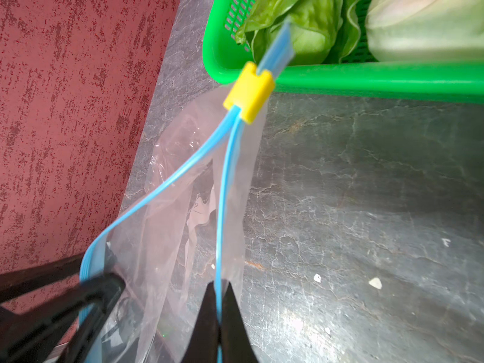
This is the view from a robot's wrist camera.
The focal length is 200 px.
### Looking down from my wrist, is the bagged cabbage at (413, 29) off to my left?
no

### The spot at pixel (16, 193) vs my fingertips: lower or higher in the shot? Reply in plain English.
The spot at pixel (16, 193) is higher in the shot.

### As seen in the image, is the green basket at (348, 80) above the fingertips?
Yes.

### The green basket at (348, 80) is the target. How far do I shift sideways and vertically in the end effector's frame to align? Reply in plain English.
Move the gripper 3.4 inches to the right and 3.2 inches up.

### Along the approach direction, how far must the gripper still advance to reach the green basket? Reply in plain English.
3.4 inches forward.

